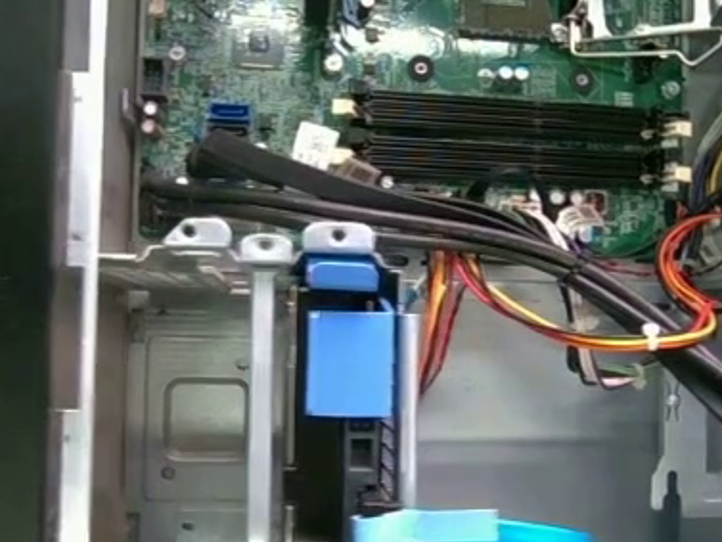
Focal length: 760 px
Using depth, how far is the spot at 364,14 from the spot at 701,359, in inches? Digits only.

7.9

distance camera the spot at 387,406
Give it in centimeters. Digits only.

18.7

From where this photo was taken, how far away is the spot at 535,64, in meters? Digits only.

0.344

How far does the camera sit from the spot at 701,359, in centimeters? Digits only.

25.3

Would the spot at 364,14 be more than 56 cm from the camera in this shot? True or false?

False.

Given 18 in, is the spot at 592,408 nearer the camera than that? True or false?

True.

